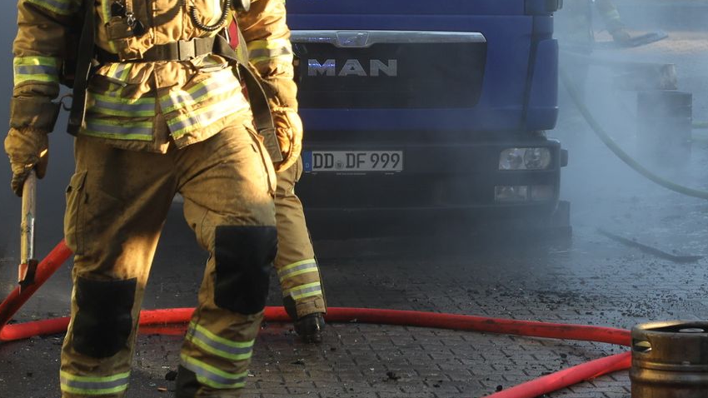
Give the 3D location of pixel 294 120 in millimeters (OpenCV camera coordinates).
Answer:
(-180, -238, 4882)

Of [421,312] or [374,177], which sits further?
[374,177]

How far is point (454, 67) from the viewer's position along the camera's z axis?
8.78 meters

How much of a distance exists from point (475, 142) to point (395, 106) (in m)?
0.48

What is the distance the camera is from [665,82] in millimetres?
13447

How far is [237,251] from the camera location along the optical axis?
4.51m

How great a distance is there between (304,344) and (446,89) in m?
2.59

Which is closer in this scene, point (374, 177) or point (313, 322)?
point (313, 322)

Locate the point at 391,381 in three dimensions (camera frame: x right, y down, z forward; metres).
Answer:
(0.14, 0.67, 5.98)

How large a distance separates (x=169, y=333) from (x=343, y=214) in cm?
248

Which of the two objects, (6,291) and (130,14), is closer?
(130,14)

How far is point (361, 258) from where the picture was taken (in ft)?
29.5

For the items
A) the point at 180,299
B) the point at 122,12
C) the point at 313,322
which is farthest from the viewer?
the point at 180,299

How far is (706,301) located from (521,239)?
1.81 m

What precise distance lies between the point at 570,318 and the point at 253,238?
3153mm

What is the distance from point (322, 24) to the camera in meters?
8.69

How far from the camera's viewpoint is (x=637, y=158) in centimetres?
1278

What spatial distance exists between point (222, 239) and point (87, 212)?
1.29 feet

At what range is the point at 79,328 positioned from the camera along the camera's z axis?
452 cm

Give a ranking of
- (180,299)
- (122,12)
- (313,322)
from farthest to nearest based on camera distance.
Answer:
1. (180,299)
2. (313,322)
3. (122,12)

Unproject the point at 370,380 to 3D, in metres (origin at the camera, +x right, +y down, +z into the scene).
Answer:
(0.06, 0.66, 6.01)

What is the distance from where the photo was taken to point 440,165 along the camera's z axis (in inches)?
346

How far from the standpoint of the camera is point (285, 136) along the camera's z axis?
4897 mm
